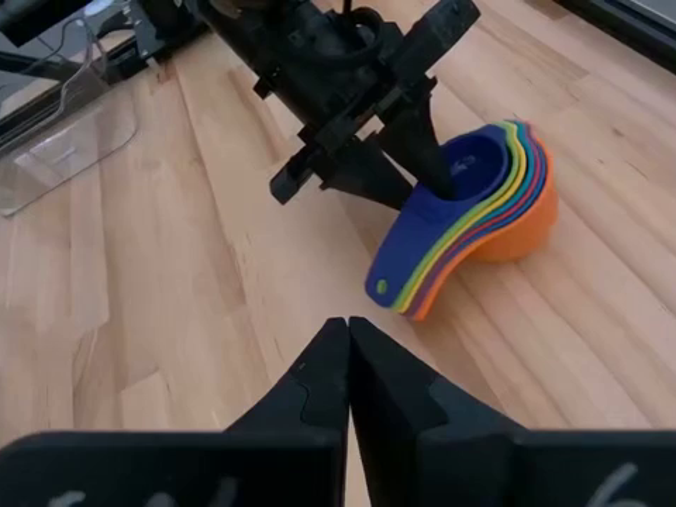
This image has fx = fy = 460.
For this image, determine the depth of pixel (123, 55). Answer in cm. Answer in JSON.
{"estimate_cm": 66.5}
How long would a straight line from pixel (202, 49) to the handles seen at (403, 288) be? Answer in cm. Answer in JSON.
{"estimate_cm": 52.0}
I need the actual distance from pixel (265, 280) to pixel (286, 119), not the on-screen one. Answer in cm. Answer in JSON.
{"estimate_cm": 19.9}
What's the camera depth reading for the handles seen at (403, 288)? Answer in cm. Answer in JSON.
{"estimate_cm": 29.6}
What is the true 3D distance from pixel (552, 90) to pixel (123, 55)? Answer in cm. Answer in JSON.
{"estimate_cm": 58.9}
